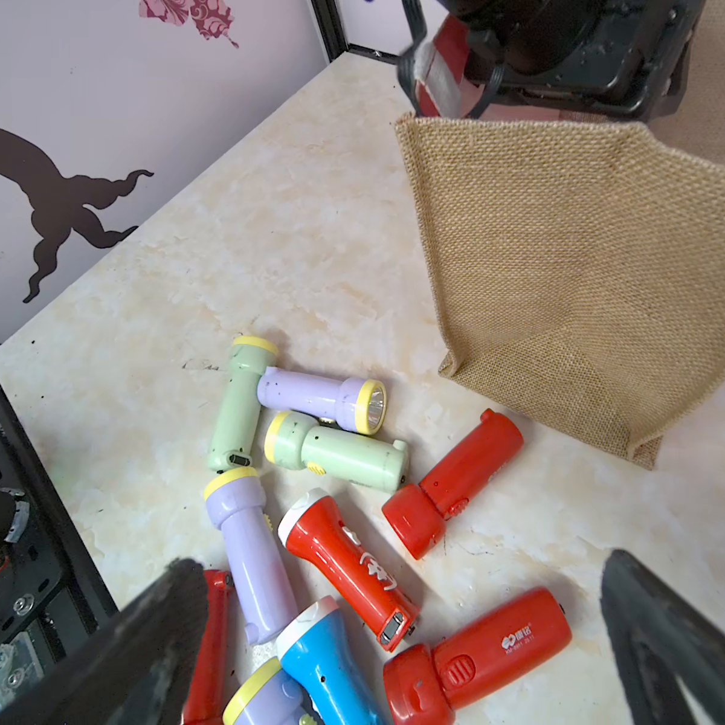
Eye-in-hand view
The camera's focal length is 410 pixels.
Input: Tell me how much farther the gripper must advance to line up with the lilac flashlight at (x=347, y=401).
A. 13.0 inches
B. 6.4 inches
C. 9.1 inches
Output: C
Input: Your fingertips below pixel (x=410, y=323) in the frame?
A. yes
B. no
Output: A
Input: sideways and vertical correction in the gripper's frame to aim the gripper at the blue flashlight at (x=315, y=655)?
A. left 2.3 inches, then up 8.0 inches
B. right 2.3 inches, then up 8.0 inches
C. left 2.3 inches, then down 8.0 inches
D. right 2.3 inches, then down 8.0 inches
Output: C
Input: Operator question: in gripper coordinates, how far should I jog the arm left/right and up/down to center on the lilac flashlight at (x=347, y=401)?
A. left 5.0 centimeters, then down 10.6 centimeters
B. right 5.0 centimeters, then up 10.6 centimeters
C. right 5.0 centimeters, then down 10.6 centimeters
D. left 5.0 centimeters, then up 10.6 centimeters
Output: A
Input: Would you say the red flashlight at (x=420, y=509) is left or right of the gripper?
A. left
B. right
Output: B
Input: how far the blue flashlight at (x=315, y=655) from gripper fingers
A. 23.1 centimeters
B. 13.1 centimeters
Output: A
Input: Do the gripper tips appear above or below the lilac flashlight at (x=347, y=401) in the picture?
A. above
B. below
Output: B
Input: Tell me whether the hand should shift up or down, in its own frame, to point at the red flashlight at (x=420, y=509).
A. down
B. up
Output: A
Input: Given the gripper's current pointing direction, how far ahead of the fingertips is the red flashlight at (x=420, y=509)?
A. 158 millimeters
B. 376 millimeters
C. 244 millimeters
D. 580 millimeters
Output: A
